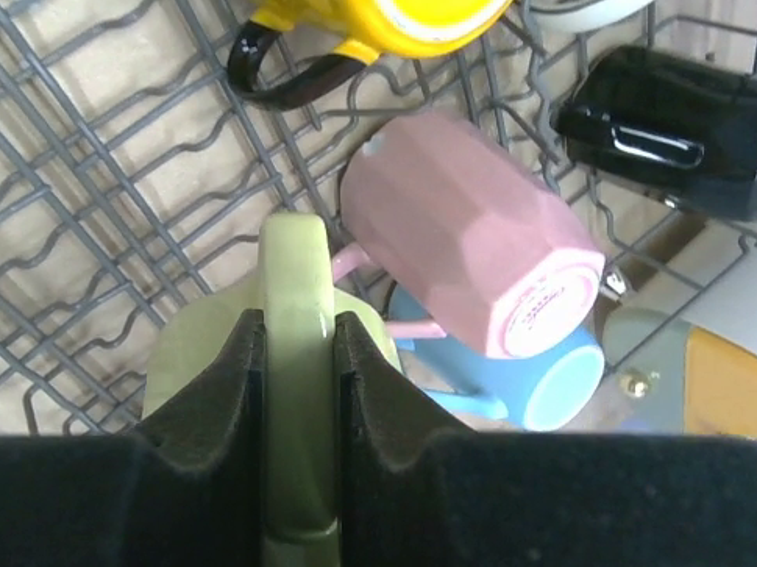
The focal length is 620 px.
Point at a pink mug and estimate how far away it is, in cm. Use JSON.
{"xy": [500, 261], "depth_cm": 23.8}
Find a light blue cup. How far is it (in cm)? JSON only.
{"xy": [537, 394], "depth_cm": 30.7}
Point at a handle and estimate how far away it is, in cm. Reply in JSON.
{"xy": [330, 71], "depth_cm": 19.7}
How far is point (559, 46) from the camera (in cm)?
35.1
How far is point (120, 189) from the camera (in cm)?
26.0
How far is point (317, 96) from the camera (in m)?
0.209
